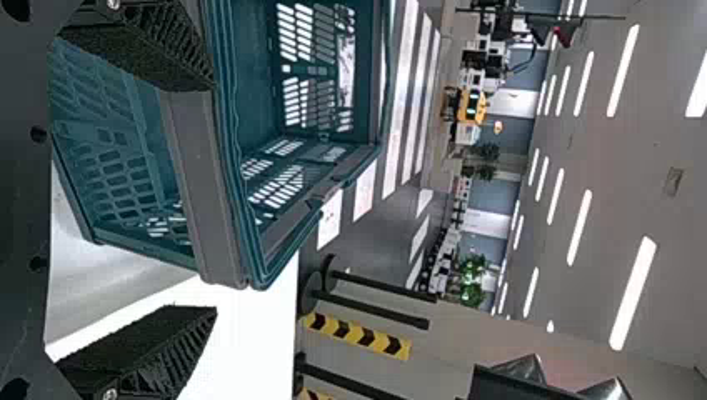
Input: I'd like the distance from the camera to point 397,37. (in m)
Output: It's about 3.539 meters away.
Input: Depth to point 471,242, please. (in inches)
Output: Looks like 547.1 inches.
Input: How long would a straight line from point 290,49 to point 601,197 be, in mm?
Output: roughly 5793 millimeters
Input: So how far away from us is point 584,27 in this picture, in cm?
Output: Estimated at 807.9 centimeters.
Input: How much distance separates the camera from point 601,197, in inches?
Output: It's roughly 198.2 inches from the lens.
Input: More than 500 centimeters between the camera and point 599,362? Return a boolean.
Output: False
